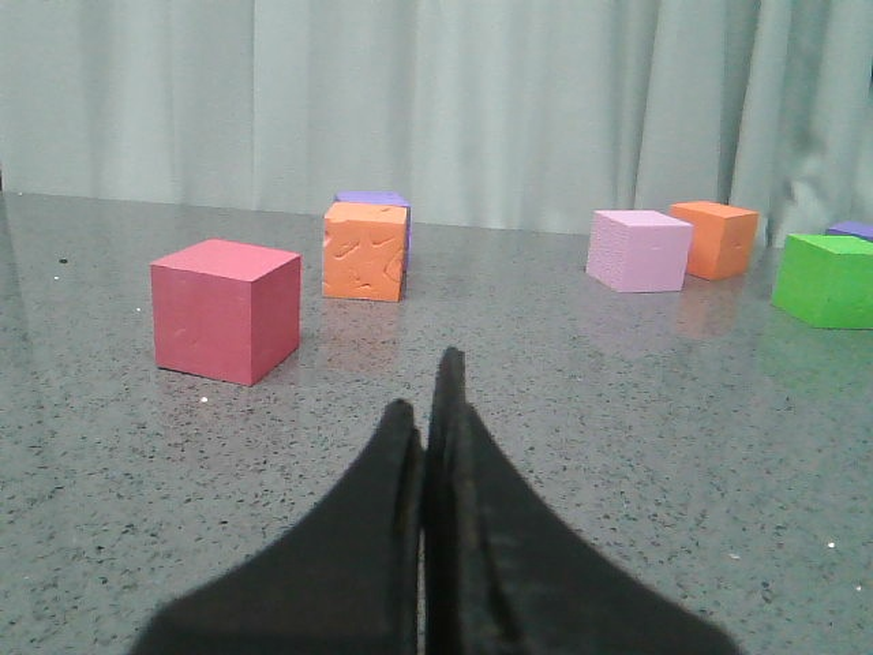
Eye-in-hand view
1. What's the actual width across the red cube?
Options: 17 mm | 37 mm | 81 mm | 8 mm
81 mm
